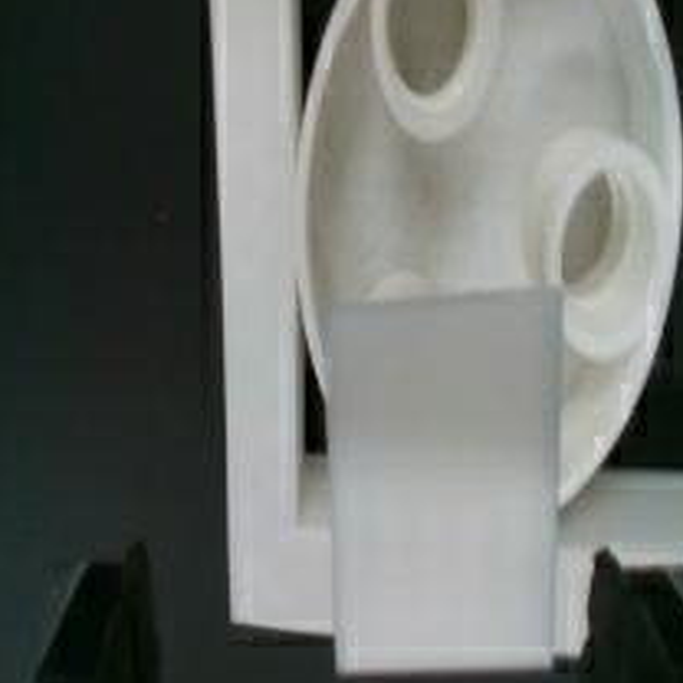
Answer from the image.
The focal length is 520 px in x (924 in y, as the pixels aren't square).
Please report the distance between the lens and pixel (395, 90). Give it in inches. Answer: I'd estimate 5.6 in.
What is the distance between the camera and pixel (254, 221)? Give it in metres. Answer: 0.139 m from the camera.
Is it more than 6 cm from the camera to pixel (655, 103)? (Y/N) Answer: Y
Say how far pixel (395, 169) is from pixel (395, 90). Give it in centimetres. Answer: It comes to 1.8 cm.
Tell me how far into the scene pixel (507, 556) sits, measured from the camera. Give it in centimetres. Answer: Maybe 8.5 cm.
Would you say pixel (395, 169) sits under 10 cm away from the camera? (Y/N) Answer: N
